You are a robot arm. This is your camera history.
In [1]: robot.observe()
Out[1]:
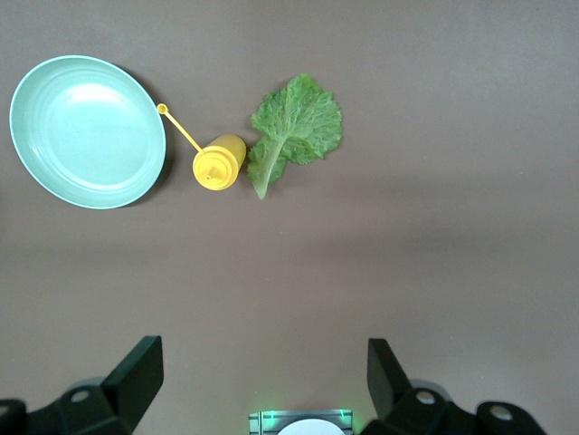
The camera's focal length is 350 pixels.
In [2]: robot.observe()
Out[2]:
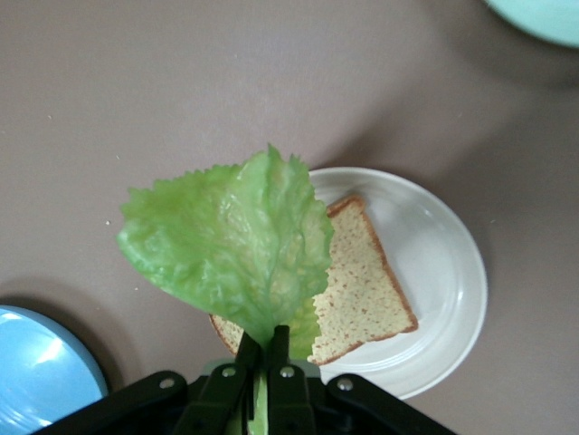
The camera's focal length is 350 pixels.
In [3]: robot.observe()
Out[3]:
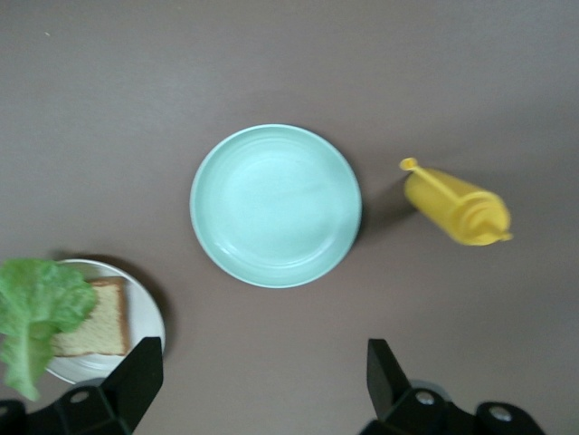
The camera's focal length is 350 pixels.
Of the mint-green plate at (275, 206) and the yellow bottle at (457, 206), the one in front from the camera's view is the yellow bottle.
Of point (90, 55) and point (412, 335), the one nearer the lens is point (90, 55).
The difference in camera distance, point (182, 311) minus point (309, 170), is 64 mm.
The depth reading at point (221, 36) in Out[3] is 383 mm.
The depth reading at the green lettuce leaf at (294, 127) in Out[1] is 473 mm.
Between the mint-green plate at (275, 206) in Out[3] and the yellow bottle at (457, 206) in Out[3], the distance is 212 mm.
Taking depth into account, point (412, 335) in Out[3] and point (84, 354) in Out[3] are 452 mm apart.
